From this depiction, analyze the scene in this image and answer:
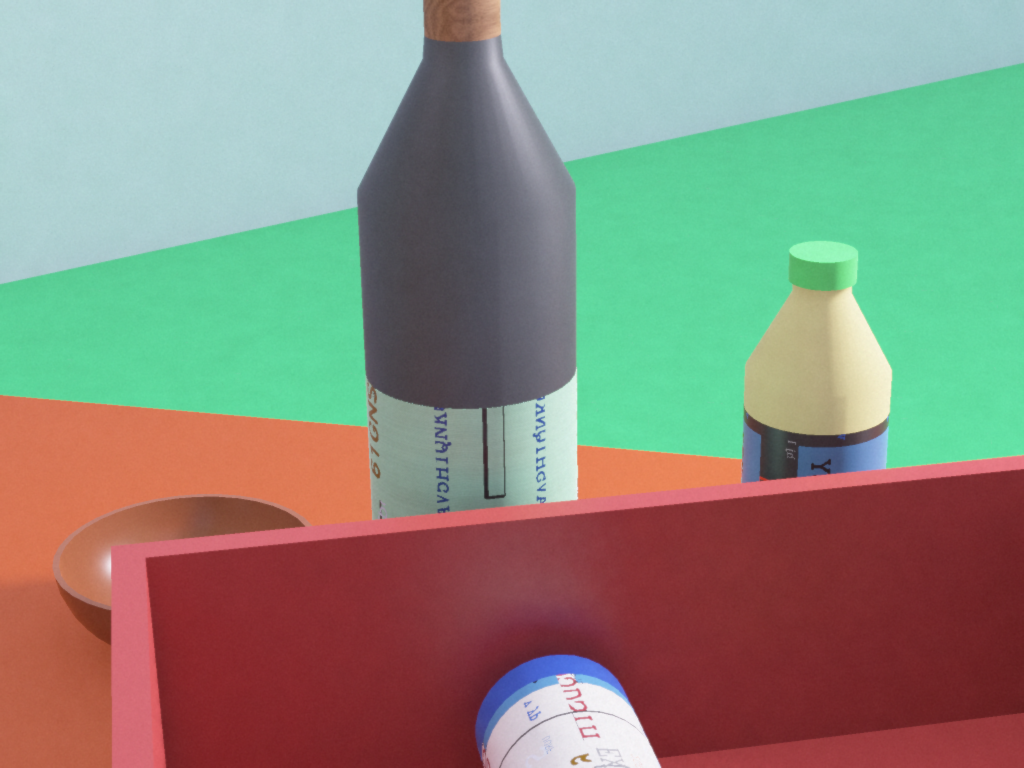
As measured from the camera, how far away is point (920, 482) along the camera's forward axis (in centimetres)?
77.7

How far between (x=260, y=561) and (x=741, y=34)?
3.622m

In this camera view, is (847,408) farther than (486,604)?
Yes

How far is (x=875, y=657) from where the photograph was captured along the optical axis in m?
0.804

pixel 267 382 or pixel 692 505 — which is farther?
pixel 267 382

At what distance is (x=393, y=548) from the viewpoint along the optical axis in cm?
74.2

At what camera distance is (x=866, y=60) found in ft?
14.637

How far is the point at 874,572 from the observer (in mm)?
788

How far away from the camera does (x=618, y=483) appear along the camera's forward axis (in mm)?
1057

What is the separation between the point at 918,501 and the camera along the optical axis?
0.780m

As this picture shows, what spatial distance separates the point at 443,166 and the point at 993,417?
2.141m

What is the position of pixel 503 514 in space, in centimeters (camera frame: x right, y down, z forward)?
(-0.3, 5.1, 75.2)

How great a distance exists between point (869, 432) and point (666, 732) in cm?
16.4

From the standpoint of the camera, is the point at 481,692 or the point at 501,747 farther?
the point at 481,692

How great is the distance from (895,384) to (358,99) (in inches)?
51.30

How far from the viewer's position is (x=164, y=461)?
1094mm

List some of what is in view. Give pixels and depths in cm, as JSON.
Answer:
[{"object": "bottle", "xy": [468, 286], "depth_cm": 74.1}]

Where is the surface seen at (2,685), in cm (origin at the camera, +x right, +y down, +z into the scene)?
(-23.0, 13.6, 87.0)
